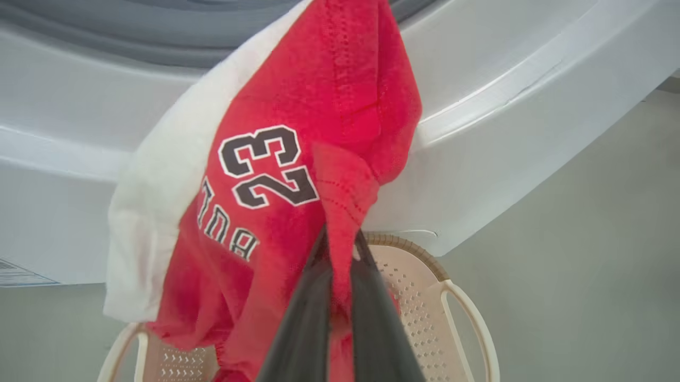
<question>Camera-wise, the point at (142, 49) or the point at (402, 279), which is closer?
(A) the point at (402, 279)
(B) the point at (142, 49)</question>
<answer>B</answer>
<question>Depth-wise, the point at (61, 286) or the point at (101, 54): which comes first?
(A) the point at (61, 286)
(B) the point at (101, 54)</question>
<answer>B</answer>
<question>Could you work out the distance between the point at (142, 49) and the point at (583, 76)?
(A) 0.135 meters
(B) 0.286 meters</question>
<answer>B</answer>
<question>What is the direct line distance between the point at (101, 54) and the point at (147, 58)?
(A) 0.012 meters
(B) 0.056 meters
(C) 0.119 meters
(D) 0.026 meters</question>
<answer>D</answer>
<question>At what distance from the camera does the point at (147, 58) appear?
(A) 0.280 meters
(B) 0.162 meters</question>
<answer>B</answer>
<question>Work out how far the point at (583, 76) is from the camera's viewpoint.
(A) 0.037 meters
(B) 0.160 meters
(C) 0.077 meters
(D) 0.018 meters</question>
<answer>B</answer>
